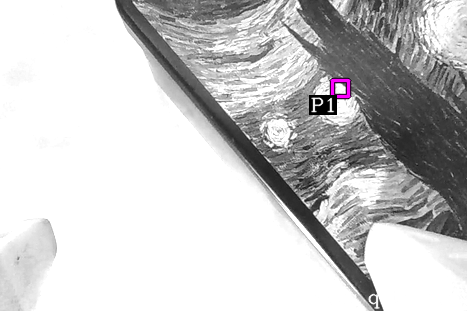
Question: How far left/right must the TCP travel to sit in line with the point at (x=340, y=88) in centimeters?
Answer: right by 4.6 centimeters

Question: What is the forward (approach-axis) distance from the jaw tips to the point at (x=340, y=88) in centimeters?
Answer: 3.7 centimeters

